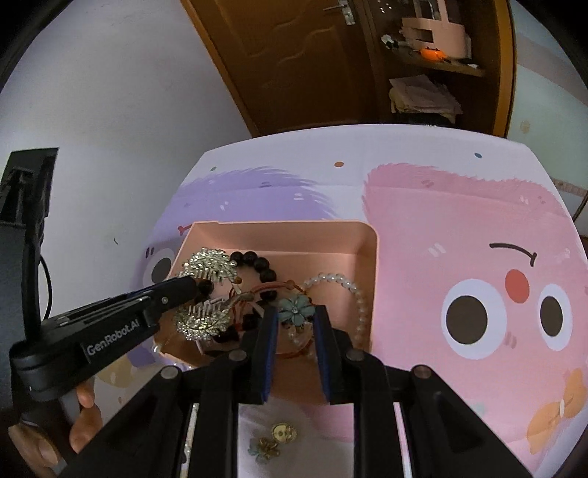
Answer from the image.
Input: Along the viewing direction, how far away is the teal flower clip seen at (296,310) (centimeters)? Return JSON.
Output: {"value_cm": 12.2}
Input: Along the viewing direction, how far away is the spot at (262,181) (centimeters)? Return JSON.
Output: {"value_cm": 30.0}
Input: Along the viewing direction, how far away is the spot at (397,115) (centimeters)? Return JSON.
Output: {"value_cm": 83.5}
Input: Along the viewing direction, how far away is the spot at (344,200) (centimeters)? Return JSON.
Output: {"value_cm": 23.7}
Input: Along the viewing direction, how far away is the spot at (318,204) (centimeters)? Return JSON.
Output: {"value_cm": 24.4}
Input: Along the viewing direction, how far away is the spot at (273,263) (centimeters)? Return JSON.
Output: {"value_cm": 21.4}
